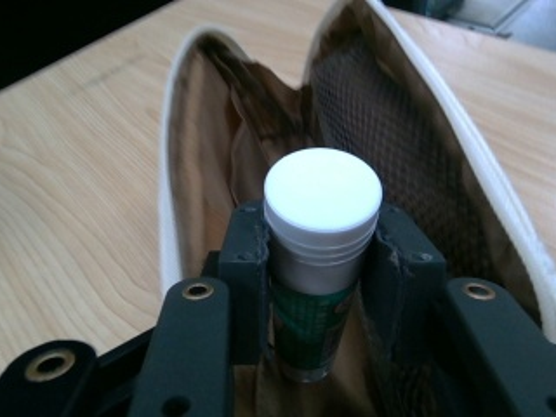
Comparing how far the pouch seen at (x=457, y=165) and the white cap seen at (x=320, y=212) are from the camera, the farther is the pouch.
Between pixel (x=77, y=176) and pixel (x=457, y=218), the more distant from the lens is pixel (x=77, y=176).
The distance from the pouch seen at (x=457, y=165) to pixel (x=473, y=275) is 33 mm.
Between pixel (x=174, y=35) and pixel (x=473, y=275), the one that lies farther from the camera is pixel (x=174, y=35).
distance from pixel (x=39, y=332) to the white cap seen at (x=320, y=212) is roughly 202 mm
